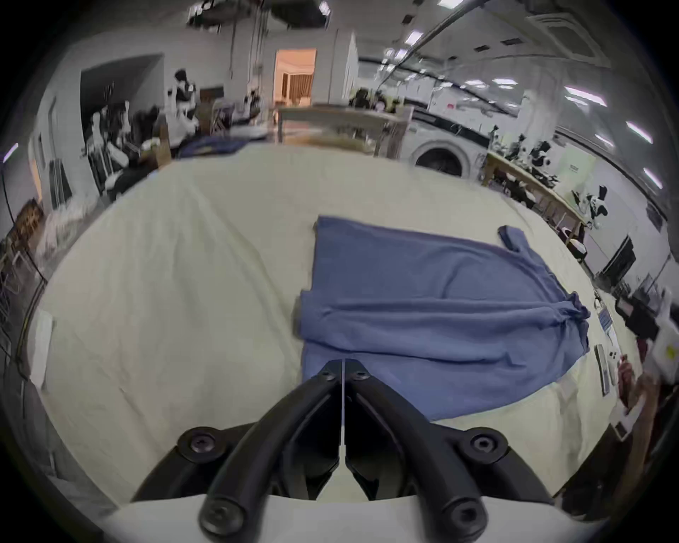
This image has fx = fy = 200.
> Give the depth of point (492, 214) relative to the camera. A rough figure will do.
roughly 543 millimeters
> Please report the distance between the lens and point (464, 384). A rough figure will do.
roughly 183 millimeters
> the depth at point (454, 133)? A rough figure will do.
roughly 919 millimeters
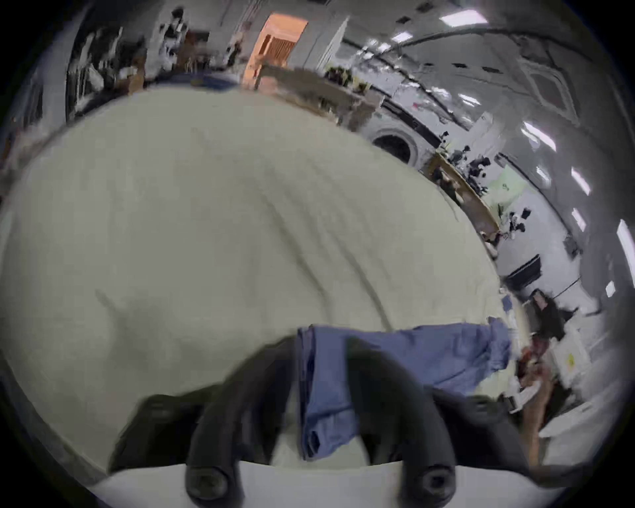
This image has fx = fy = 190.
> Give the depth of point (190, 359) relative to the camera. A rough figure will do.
roughly 112 millimeters
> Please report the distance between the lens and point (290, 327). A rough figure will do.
roughly 167 millimeters
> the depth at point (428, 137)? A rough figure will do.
roughly 1074 millimeters
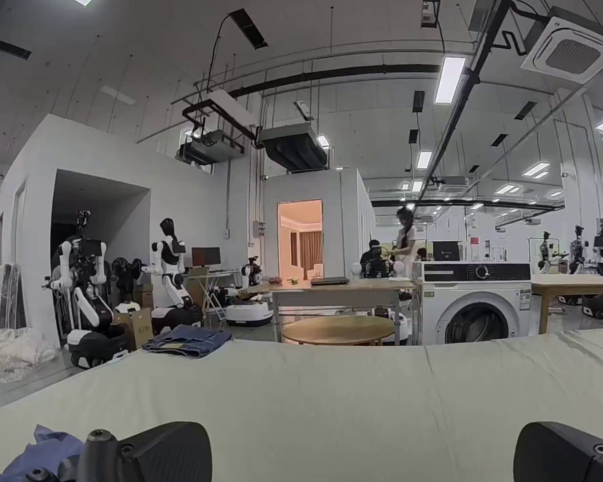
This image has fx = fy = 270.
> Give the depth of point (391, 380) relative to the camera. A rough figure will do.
roughly 546 millimeters
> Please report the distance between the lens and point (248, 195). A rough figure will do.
roughly 6336 millimeters
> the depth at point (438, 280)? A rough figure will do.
roughly 1155 millimeters
